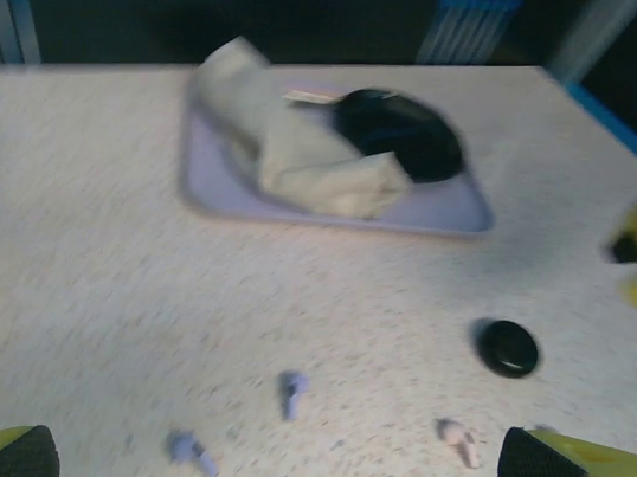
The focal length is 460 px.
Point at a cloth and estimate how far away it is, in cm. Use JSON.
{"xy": [301, 162], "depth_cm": 43.5}
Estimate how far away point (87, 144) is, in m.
0.425
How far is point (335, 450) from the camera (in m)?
0.305
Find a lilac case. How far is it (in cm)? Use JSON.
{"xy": [451, 206], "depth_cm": 47.2}
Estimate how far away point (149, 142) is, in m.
0.444
